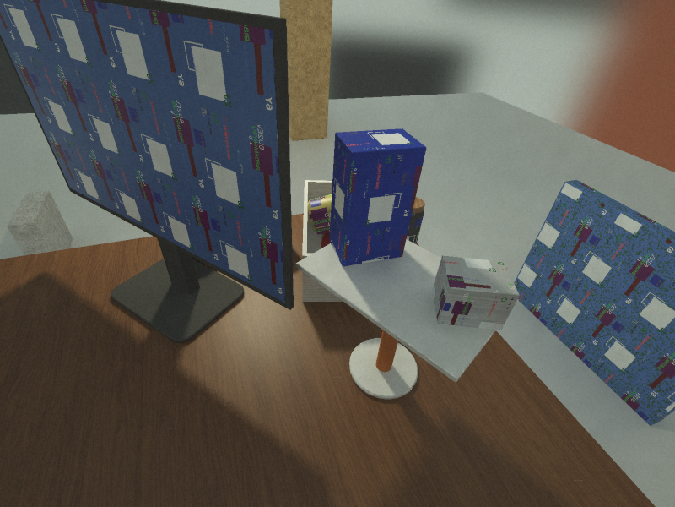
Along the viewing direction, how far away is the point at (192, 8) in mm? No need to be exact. 340
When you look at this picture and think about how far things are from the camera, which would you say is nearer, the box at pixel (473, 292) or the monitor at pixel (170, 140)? box
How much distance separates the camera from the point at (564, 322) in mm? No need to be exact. 1854
